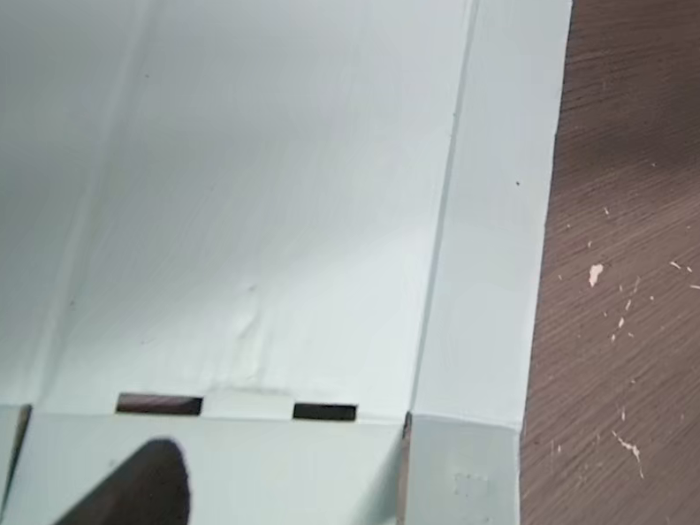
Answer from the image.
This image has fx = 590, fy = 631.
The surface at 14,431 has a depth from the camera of 160mm.
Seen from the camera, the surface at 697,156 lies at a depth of 296mm.
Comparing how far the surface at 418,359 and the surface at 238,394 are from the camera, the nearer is the surface at 238,394.
